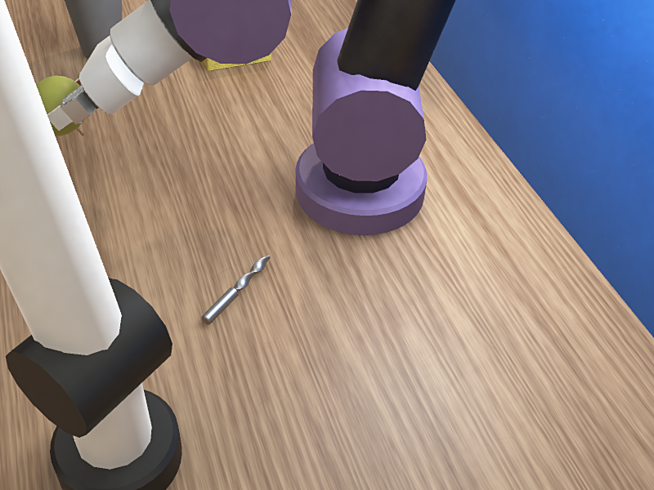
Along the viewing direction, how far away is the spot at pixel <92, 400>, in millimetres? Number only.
501
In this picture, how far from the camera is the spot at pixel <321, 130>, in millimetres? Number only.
743
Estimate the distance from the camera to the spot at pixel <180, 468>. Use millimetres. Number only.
630
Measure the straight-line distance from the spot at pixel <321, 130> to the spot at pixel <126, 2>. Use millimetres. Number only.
563
